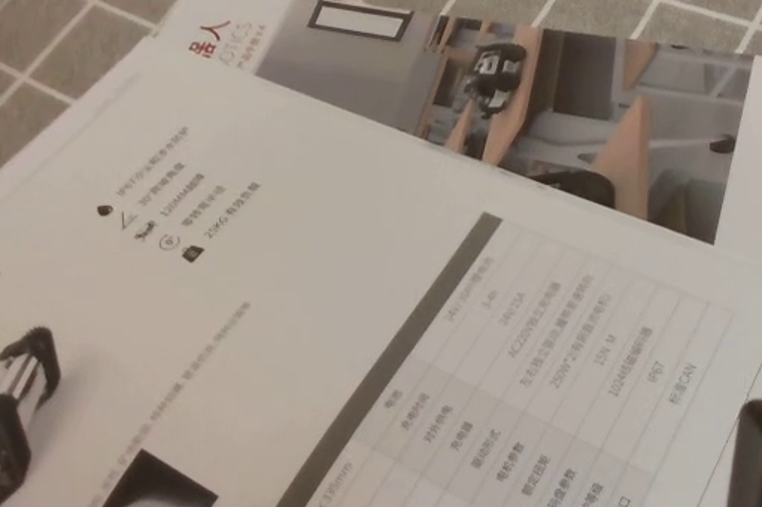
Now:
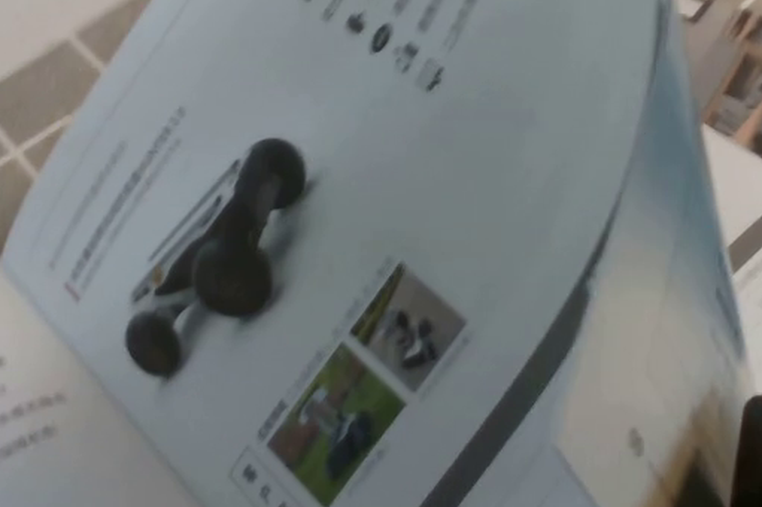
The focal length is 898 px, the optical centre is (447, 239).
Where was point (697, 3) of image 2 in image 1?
[397, 21]
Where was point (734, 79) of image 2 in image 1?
[440, 88]
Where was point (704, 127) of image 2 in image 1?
[421, 142]
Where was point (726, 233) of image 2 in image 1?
[448, 244]
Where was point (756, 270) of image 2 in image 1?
[480, 272]
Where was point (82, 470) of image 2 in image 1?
out of view
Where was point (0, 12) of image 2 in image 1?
out of view
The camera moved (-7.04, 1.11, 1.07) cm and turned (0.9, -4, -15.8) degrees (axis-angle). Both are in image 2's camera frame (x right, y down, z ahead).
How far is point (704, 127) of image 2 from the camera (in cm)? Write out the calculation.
In image 1: (421, 142)
Lens distortion: small
Corrected for the turn = (421, 142) rotated by (-0.9, 4, 15.8) degrees = (508, 161)
Disparity in x = 508 - 704 = -196 px
Pixels from centre = 508 - 447 = 61 px
Depth = (focal length * move right - pixels from centre * move ahead) / disparity = (898 * (-7.04) - 61 * 1.07) / (-196) = (-6321.92 - 65.27) / (-196) = -6387.19 / (-196) = 32.6 cm
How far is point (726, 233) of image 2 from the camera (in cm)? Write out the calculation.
In image 1: (448, 244)
Lens distortion: small
Corrected for the turn = (448, 244) rotated by (-0.9, 4, 15.8) degrees = (507, 267)
Disparity in x = 507 - 726 = -219 px
Pixels from centre = 507 - 447 = 60 px
Depth = (focal length * move right - pixels from centre * move ahead) / disparity = (898 * (-7.04) - 60 * 1.07) / (-219) = (-6321.92 - 64.2) / (-219) = -6386.12 / (-219) = 29.2 cm
